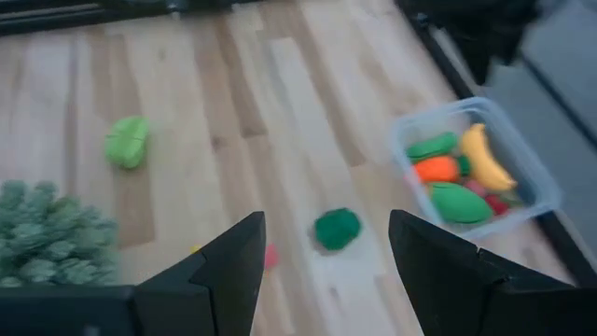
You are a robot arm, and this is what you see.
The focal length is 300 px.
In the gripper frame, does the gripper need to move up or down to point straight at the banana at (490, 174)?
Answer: You'd move down.
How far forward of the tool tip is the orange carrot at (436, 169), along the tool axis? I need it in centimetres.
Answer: It's 28.0 cm.
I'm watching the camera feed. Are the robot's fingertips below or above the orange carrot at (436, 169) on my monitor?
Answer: The robot's fingertips appear below the orange carrot at (436, 169) in the image.
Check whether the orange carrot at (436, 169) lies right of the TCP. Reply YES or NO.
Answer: YES.
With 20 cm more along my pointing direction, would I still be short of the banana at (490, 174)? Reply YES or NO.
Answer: YES.
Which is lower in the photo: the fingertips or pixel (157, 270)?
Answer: Pixel (157, 270) is lower in the photo.
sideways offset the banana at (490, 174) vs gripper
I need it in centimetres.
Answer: Estimate: 24.3 cm right.
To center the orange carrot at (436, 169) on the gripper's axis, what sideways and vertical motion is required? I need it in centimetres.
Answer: It's 16.9 cm right and 8.4 cm down.
